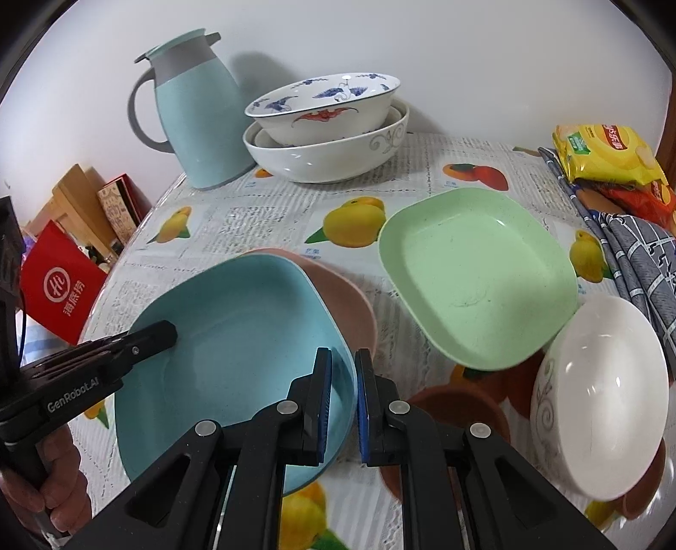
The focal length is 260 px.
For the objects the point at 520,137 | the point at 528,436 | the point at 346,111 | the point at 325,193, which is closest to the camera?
the point at 528,436

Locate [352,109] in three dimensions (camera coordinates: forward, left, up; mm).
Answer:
(205, -13, 151)

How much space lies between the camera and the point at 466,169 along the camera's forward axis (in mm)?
274

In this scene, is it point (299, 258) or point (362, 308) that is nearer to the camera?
point (362, 308)

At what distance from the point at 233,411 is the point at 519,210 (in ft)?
0.86

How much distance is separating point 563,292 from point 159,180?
2.482 feet

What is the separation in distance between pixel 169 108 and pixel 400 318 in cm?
36.4

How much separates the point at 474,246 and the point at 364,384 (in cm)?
17.0

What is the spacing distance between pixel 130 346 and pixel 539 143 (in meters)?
0.55

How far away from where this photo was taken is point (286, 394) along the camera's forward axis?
135mm

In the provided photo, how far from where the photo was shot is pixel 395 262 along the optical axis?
194mm

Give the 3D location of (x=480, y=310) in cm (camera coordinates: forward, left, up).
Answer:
(17.0, -10.3, -2.4)

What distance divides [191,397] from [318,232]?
16.8cm

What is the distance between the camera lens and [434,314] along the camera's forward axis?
0.17m

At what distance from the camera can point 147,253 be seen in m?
0.28

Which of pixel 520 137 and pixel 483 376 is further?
pixel 520 137

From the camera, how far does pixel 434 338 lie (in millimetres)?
161

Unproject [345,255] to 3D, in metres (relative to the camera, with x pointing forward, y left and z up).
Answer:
(0.215, -0.006, 0.016)

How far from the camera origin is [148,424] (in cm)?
11.6

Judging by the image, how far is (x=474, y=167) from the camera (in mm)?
276

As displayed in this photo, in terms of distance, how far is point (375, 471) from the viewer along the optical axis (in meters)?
0.12

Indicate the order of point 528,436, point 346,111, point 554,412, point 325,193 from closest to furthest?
point 554,412 < point 528,436 < point 346,111 < point 325,193
